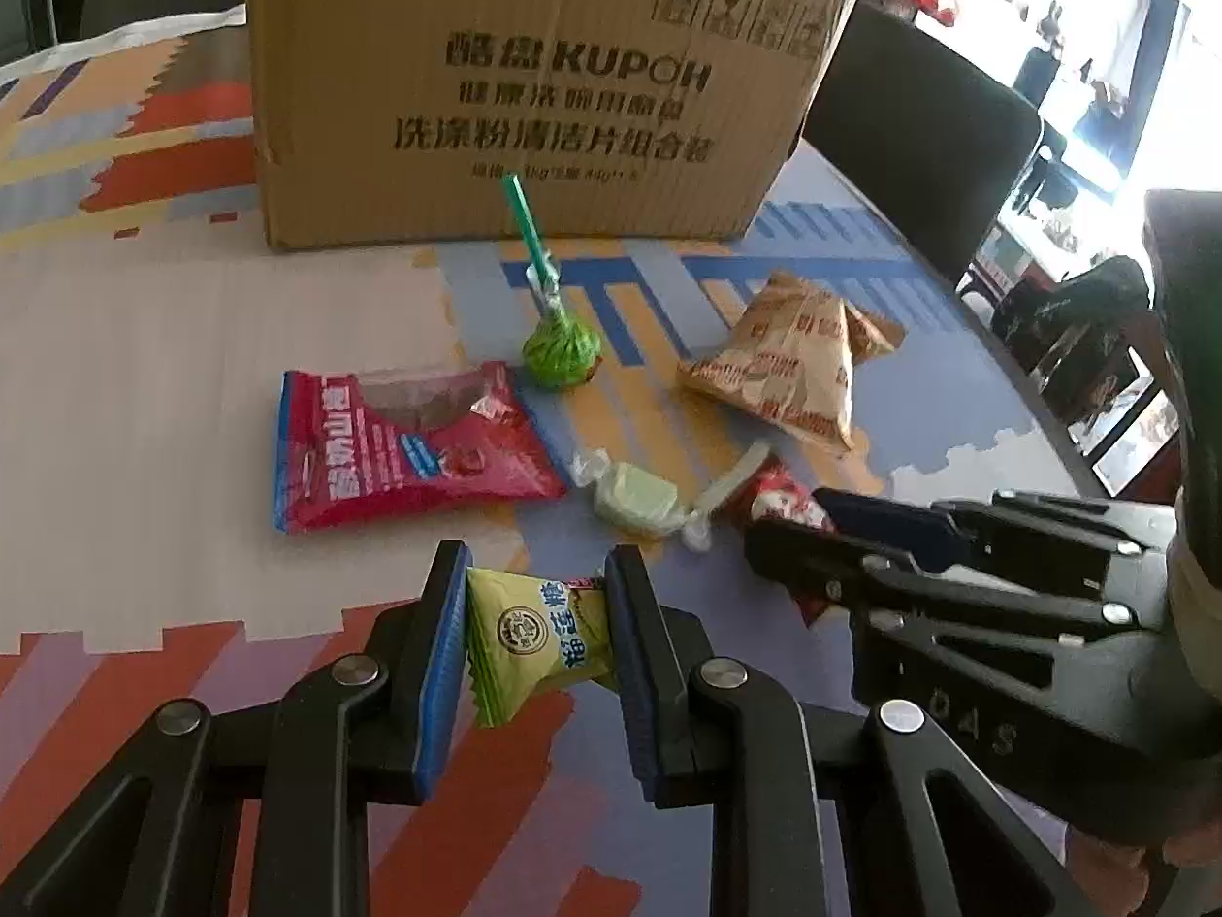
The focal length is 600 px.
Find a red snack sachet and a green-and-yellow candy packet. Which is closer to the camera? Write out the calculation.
Red snack sachet: pixel (380, 444), depth ≈ 16.0 cm
Green-and-yellow candy packet: pixel (531, 633), depth ≈ 10.3 cm
Compare the depths: 10.3 < 16.0
Answer: green-and-yellow candy packet
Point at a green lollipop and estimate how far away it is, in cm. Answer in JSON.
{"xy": [563, 348], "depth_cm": 19.0}
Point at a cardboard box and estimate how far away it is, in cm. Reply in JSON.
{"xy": [445, 33], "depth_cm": 16.6}
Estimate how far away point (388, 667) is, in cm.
7.8
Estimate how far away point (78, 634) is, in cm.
12.1
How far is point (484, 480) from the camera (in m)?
0.161
